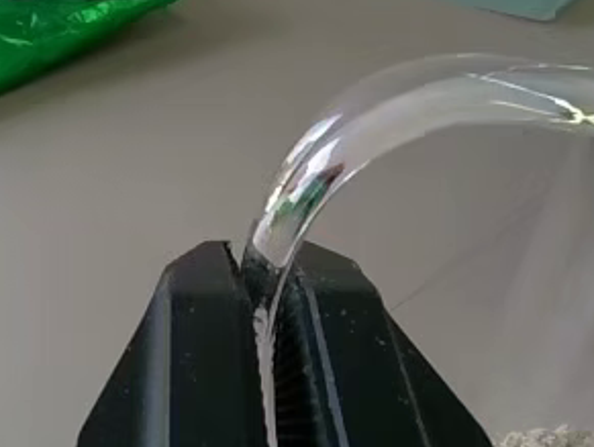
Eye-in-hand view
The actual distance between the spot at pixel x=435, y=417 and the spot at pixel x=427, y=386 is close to 0.3 centimeters.
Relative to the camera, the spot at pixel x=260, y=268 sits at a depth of 8.4 centimeters.
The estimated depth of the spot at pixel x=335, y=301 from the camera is 7.8 centimeters.
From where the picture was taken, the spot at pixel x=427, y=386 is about 7.1 centimeters away.
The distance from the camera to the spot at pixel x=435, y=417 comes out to 6.9 centimeters.
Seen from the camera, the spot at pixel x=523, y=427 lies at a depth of 18.1 centimeters.
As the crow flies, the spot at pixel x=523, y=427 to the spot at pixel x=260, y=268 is 11.6 centimeters.
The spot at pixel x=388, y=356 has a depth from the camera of 7.3 centimeters.
